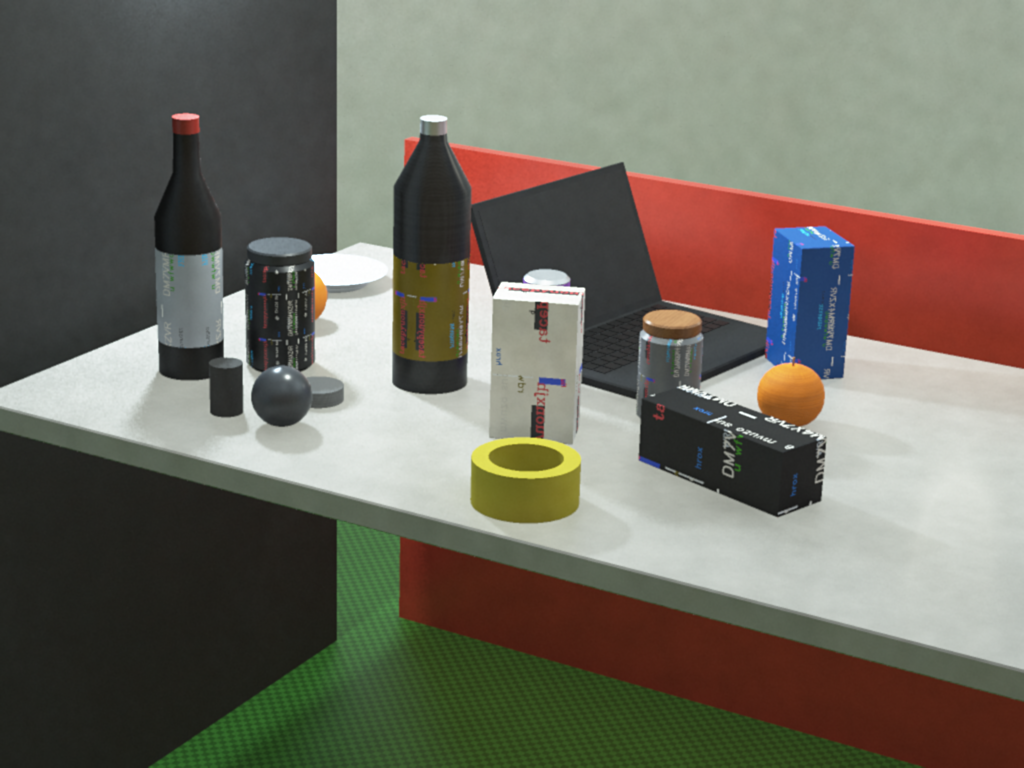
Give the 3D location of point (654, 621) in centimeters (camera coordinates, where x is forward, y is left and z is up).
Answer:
(307.8, -20.9, -34.8)

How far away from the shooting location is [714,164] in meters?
5.197

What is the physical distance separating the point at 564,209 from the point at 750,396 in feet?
1.192

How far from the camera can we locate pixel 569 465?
208.0cm

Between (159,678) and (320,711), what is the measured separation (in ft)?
0.916

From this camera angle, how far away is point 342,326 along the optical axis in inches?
103.37

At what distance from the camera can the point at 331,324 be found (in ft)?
8.635

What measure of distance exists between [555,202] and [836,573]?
0.787 meters

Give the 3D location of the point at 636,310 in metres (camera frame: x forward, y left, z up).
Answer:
(2.683, -0.159, 0.094)

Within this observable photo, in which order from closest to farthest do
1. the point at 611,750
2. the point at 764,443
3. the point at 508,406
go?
the point at 764,443 < the point at 508,406 < the point at 611,750

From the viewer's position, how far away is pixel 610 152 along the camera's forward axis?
201.32 inches

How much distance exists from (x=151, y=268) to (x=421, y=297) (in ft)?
1.520

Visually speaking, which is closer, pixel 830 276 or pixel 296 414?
pixel 296 414

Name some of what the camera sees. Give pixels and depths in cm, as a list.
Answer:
- box (536, 362): 224.0 cm
- cap (326, 391): 234.9 cm

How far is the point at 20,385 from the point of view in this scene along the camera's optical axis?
2391 mm

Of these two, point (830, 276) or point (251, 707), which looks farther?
point (251, 707)

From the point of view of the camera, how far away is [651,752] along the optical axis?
293.9 cm

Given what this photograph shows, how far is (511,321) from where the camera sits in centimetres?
222.9
